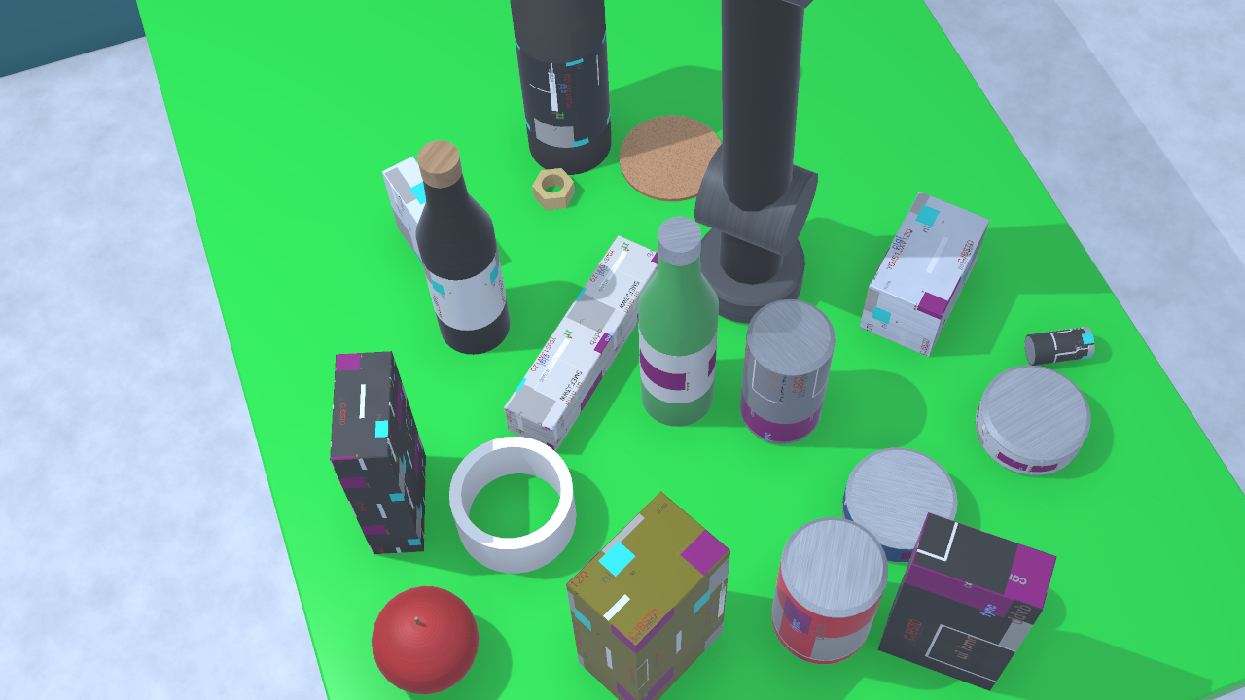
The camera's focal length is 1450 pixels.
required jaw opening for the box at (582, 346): 5 centimetres
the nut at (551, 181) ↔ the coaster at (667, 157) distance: 11 centimetres
